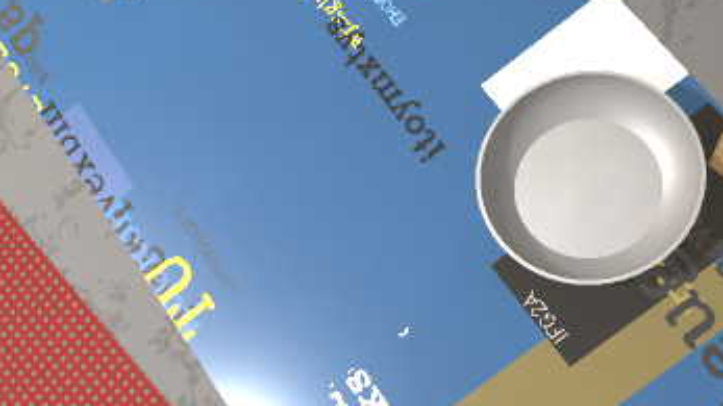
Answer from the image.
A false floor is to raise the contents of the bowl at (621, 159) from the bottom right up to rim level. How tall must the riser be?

24 mm

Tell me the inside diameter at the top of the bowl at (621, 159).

98 mm

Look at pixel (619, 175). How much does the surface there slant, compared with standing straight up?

90 degrees

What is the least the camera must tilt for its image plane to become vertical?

71 degrees

